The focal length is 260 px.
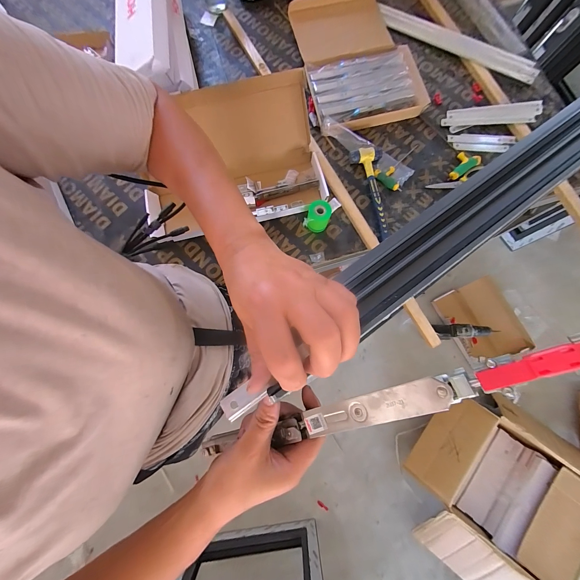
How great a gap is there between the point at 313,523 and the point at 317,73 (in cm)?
176.6

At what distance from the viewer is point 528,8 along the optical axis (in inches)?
43.72

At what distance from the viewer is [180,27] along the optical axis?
70.6 cm

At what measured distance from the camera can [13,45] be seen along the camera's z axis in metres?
0.149

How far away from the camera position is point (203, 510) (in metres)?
0.219

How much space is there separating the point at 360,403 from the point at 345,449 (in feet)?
4.612

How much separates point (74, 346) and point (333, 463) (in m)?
1.524

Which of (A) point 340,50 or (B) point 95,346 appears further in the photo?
(A) point 340,50

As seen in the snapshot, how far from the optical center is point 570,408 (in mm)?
1300

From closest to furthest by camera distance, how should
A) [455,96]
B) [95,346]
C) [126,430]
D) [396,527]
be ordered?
1. [95,346]
2. [126,430]
3. [455,96]
4. [396,527]

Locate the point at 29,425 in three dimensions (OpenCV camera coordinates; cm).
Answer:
(-15.5, 8.1, 15.2)

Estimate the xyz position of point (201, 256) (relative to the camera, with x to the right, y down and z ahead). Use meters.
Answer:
(-0.209, -0.080, 0.602)

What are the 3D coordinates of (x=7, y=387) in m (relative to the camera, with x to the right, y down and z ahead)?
(-0.156, 0.054, 0.141)

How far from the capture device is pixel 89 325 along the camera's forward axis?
0.171 metres

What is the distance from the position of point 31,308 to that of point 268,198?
0.537 metres

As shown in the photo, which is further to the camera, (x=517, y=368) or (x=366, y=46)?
(x=366, y=46)

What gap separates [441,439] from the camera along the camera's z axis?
109.9cm

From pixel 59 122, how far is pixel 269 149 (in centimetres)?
51.1

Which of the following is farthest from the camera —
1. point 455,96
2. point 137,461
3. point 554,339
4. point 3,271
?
point 554,339

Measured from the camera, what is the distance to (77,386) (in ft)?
0.560

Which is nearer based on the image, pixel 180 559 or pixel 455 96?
pixel 180 559

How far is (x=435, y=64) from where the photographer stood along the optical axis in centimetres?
71.0

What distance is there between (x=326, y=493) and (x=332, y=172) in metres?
1.489
